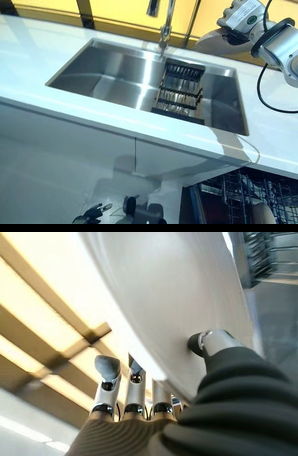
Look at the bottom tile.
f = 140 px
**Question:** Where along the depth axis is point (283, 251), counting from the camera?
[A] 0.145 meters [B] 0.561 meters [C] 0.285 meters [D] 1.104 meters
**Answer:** [C] 0.285 meters

